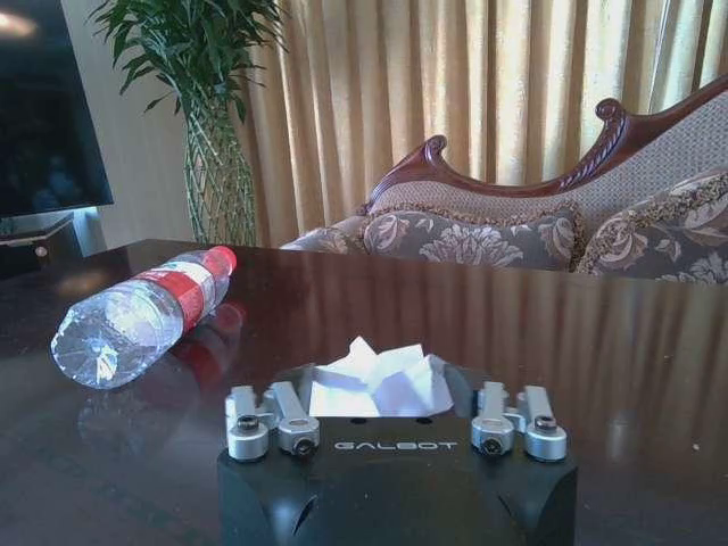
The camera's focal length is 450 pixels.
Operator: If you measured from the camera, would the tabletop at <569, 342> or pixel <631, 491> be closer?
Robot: Measured from the camera, the closer of the tabletop at <569, 342> and pixel <631, 491> is pixel <631, 491>.
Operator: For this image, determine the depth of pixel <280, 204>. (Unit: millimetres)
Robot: The distance from the camera to pixel <280, 204> is 2726mm.
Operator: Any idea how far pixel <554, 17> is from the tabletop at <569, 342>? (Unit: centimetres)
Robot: Pixel <554, 17> and the tabletop at <569, 342> sit about 194.3cm from each other.
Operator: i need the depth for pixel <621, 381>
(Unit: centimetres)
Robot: In this image, the depth of pixel <621, 381> is roughly 26.0cm.
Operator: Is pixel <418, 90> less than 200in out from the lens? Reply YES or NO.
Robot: YES
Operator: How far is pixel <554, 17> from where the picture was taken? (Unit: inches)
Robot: Looking through the camera, pixel <554, 17> is about 70.2in away.
